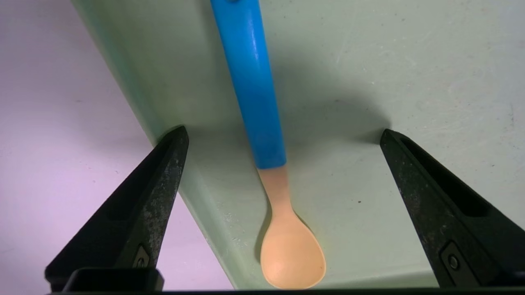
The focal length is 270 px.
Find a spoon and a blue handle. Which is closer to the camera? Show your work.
Spoon: at (292, 257), depth: about 17.1 cm
Blue handle: at (238, 13), depth: about 9.2 cm
Depths: 9.2 < 17.1
Answer: blue handle
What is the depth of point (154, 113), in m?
0.123
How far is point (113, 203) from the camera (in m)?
0.079
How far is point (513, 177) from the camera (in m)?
0.135
